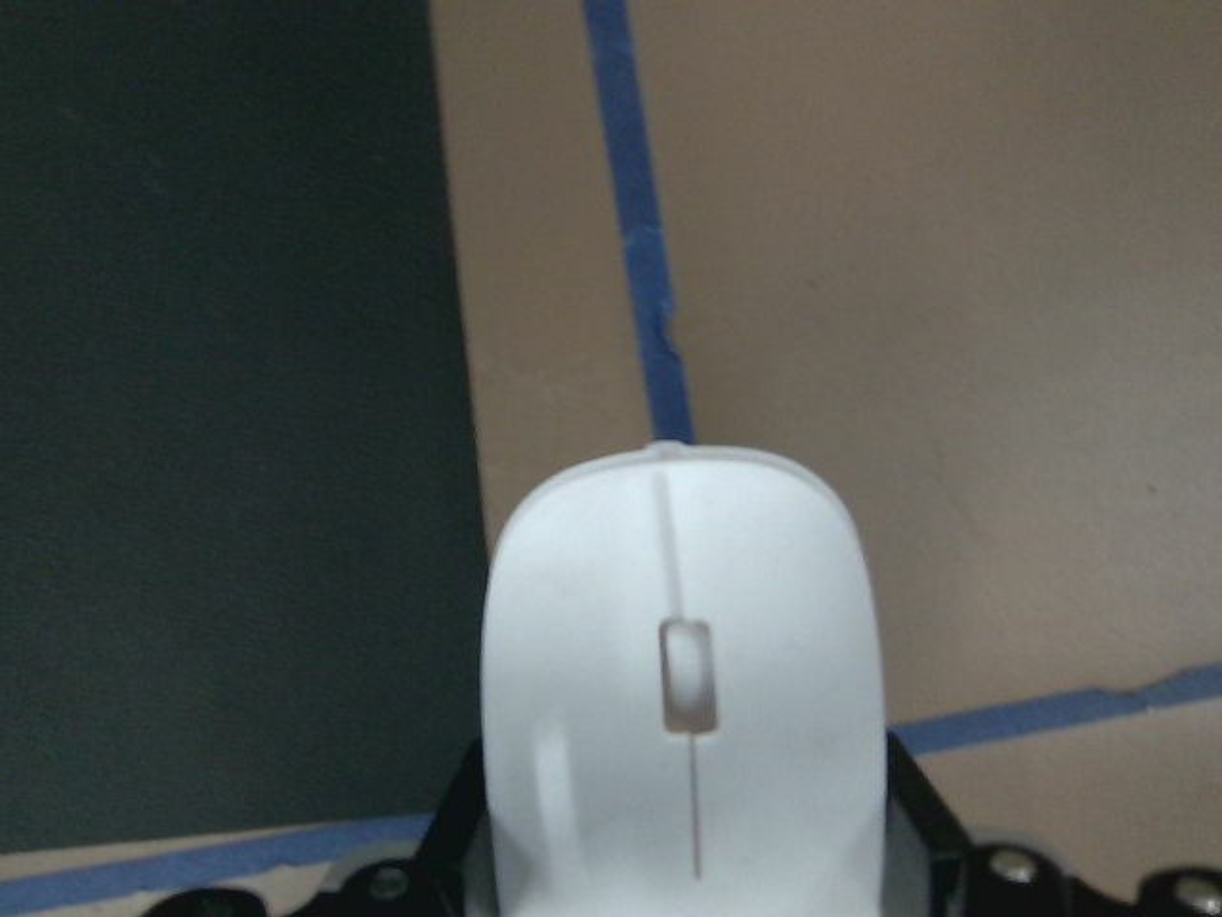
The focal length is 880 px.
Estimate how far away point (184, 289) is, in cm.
20.0
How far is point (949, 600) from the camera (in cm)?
22.7
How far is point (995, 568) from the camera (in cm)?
22.7
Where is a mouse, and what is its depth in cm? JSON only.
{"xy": [680, 669], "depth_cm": 12.4}
